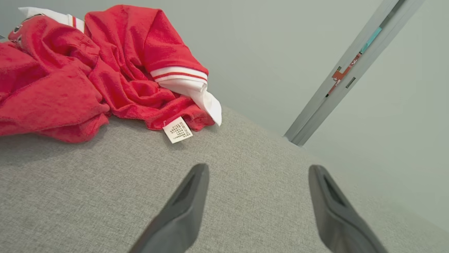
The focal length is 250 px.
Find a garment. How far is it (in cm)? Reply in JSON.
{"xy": [43, 83], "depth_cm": 18.8}
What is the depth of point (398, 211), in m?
0.513
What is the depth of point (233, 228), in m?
0.253
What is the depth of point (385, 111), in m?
0.742
